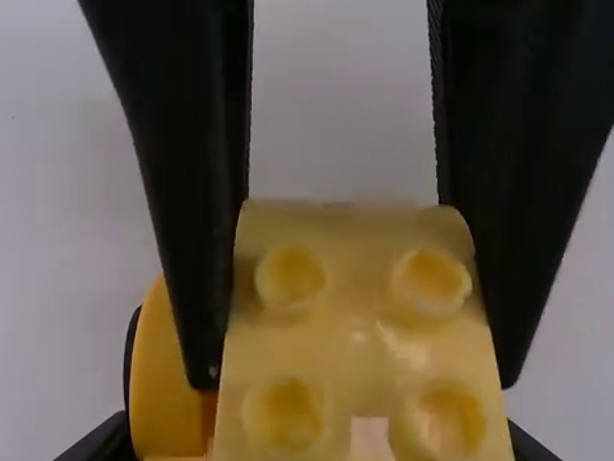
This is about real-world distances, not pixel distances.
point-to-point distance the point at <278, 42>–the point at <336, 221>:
14.1cm
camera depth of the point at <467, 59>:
8.6cm
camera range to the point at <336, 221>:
7.3cm
